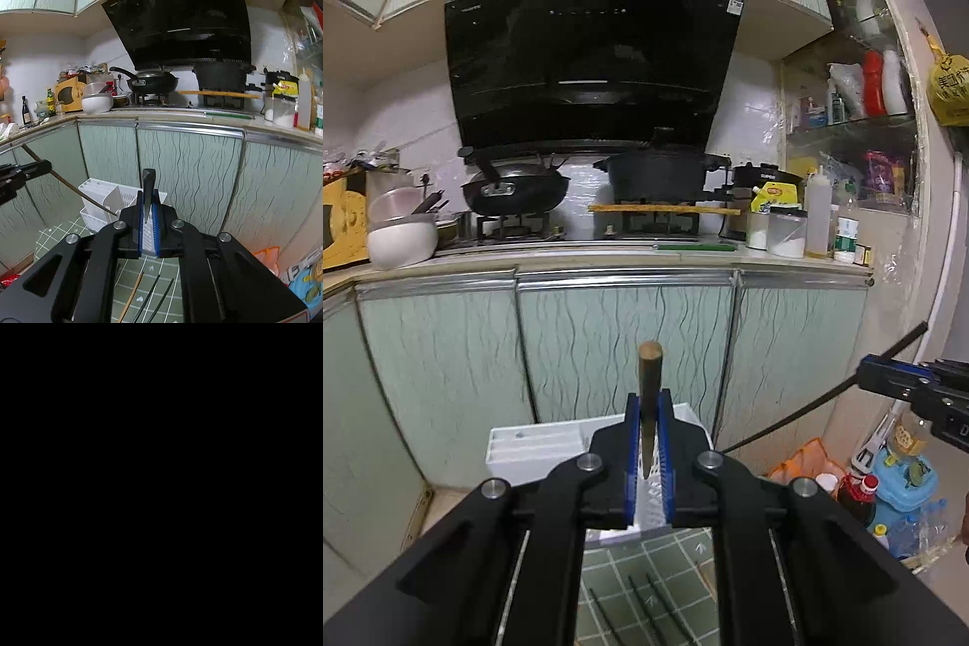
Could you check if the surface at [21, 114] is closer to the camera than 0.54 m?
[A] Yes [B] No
B
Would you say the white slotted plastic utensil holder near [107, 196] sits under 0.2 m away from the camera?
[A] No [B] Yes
A
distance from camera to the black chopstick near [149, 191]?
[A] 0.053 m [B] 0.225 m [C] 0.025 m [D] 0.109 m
D
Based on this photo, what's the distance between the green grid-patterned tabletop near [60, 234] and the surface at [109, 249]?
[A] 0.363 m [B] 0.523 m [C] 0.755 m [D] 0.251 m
B
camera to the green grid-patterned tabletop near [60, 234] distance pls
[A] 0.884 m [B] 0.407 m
B
